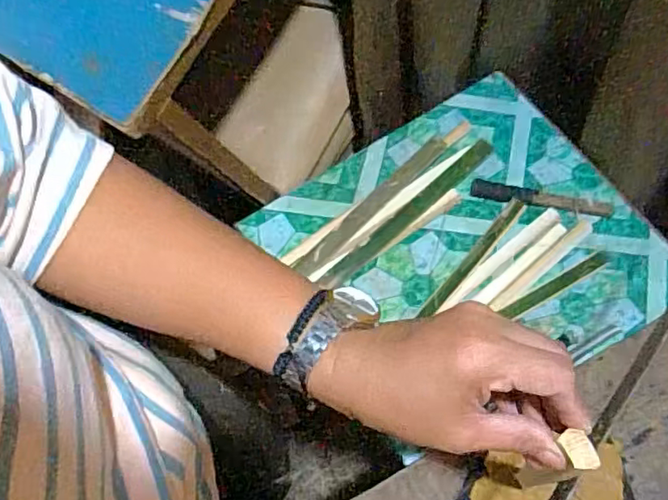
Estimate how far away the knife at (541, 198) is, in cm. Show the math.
Opposite edges: (469, 186), (613, 213)
Physical size parallel to the image plane: about 18.1 cm
Apparent size = sqrt((613 - 469)^2 + (213 - 186)^2) = 147 px
Focal length: about 580 px
Distance = focal length * physical size / apparent size = 580 * 18.1 / 147 = 71.4 cm
